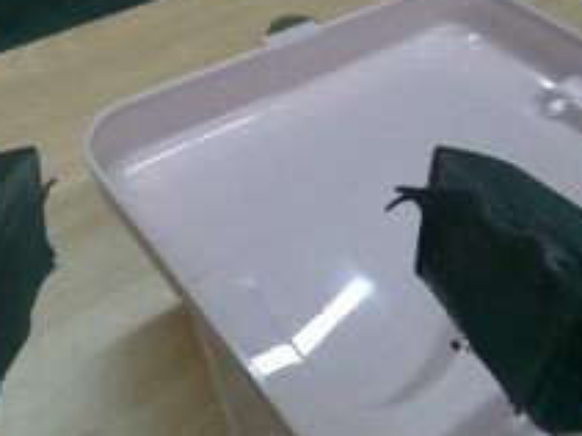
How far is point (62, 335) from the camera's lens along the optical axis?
0.27 metres

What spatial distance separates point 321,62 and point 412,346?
131 mm

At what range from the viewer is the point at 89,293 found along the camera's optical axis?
0.918ft

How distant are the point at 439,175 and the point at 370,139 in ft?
0.50

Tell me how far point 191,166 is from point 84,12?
52.48 inches

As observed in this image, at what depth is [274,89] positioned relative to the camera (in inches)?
10.06

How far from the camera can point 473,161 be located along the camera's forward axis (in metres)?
0.10

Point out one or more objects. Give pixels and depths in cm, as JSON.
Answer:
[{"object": "lid", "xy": [340, 166], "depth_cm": 24.3}]

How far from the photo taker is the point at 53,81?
0.36 metres

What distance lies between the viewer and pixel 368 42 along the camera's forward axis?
28.0 centimetres

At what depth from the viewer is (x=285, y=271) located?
0.680ft

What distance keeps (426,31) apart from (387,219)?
11.7 cm

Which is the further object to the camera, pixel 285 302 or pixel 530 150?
pixel 530 150

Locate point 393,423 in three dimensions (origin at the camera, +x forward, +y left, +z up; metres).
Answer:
(0.166, -0.026, -0.054)

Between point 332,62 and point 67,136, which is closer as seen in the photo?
point 332,62

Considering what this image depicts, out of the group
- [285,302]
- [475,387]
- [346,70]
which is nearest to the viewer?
[475,387]

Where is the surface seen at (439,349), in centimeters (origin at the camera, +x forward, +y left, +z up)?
(19.5, -4.5, -4.0)

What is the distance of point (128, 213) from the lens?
18.9 cm
